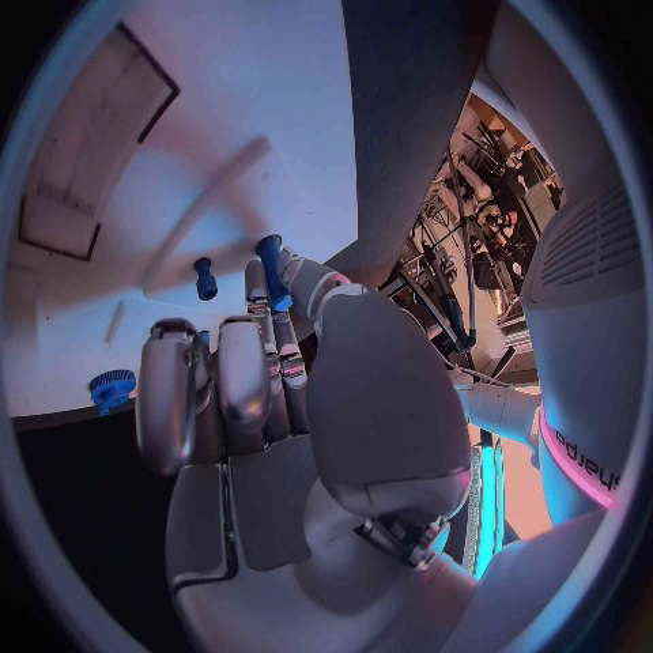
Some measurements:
Where in the image do you see a blue peg, and how far from the camera (in meters)? Not visible? Then just say 'none'.
<271, 268>, 0.128 meters

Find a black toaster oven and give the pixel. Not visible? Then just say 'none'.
none

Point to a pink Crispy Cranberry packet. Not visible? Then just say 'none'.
none

What is the depth value of the point at <436, 222> in meters? Just the number.
2.207

